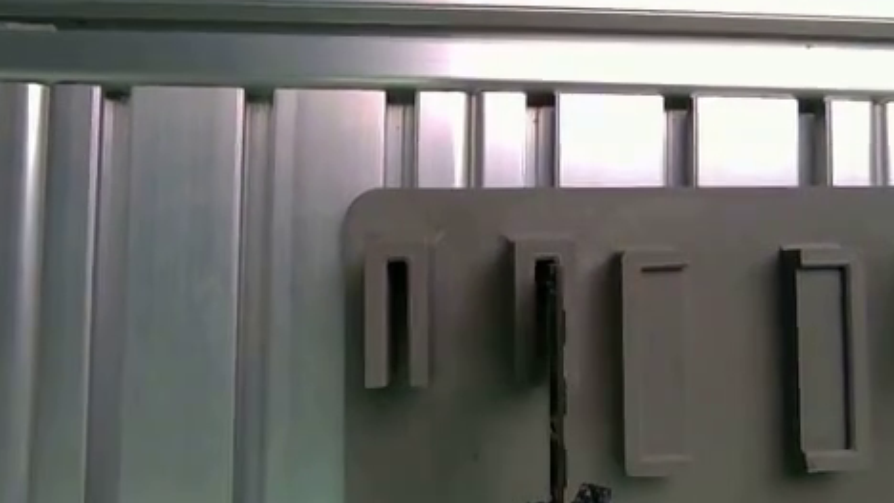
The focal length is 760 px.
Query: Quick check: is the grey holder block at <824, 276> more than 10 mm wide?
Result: Yes
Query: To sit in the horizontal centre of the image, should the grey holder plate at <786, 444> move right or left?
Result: Left
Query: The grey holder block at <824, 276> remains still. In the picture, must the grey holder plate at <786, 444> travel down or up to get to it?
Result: Up
